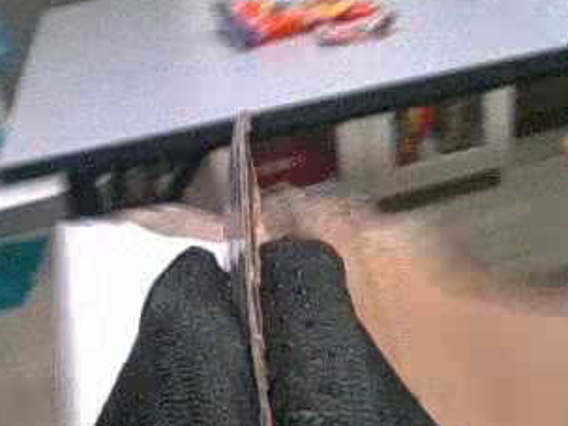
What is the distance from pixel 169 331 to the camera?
0.235 feet

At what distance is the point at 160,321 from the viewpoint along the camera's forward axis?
2.91 inches

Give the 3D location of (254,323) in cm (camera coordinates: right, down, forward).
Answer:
(-0.3, 1.1, 7.7)

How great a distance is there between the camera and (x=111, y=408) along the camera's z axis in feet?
0.222

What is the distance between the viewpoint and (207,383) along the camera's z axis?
0.066m

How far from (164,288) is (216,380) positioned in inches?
0.69

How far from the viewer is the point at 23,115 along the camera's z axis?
0.671m

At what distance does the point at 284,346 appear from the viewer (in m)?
0.072

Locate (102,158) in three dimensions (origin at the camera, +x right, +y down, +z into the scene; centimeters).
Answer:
(-14.1, -4.2, 57.5)

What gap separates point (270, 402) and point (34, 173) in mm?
539

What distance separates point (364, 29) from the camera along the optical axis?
28.99 inches

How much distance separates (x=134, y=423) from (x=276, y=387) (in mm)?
13

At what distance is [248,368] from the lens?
2.78 inches
